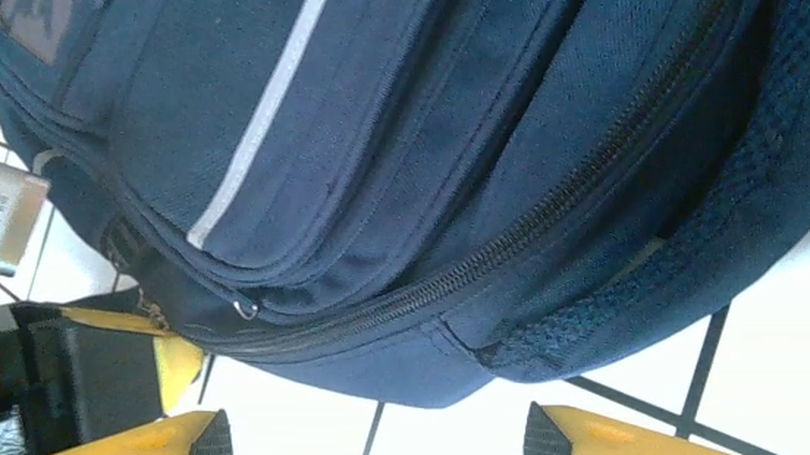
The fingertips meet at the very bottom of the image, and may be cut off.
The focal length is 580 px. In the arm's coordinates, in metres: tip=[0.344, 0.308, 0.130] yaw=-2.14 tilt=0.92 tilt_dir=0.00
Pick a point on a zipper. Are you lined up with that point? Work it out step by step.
Zipper: pixel (653, 97)
Where the gripper would land, going straight down: (527, 417)
Error right in the picture: about 0.039 m
Error up in the picture: about 0.076 m
Picture right, in the arm's axes = (cos(yaw), sin(yaw)) = (cos(-2.14), sin(-2.14)) = (-0.539, -0.842)
Picture up, in the arm's axes = (-sin(yaw), cos(yaw)) = (0.842, -0.539)
Move = error right * picture right + error up * picture up = 0.039 * (-0.539, -0.842) + 0.076 * (0.842, -0.539) = (0.043, -0.074) m
New position = tip + move = (0.344, 0.308) + (0.043, -0.074) = (0.387, 0.234) m
Length of the move = sqrt(0.043^2 + (-0.074)^2) = 0.086 m
Lined up (within 0.02 m)? 0.086 >= 0.02, so no
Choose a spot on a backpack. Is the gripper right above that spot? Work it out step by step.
Backpack: pixel (416, 134)
Where the gripper would land, going straight down: (527, 417)
Error right in the picture: about -0.026 m
Error up in the picture: about 0.082 m
Picture right, in the arm's axes = (cos(yaw), sin(yaw)) = (cos(-2.14), sin(-2.14)) = (-0.539, -0.842)
Picture up, in the arm's axes = (-sin(yaw), cos(yaw)) = (0.842, -0.539)
Move = error right * picture right + error up * picture up = -0.026 * (-0.539, -0.842) + 0.082 * (0.842, -0.539) = (0.083, -0.022) m
New position = tip + move = (0.344, 0.308) + (0.083, -0.022) = (0.427, 0.286) m
Length of the move = sqrt(0.083^2 + (-0.022)^2) = 0.086 m
Lined up (within 0.02 m)? 0.086 >= 0.02, so no
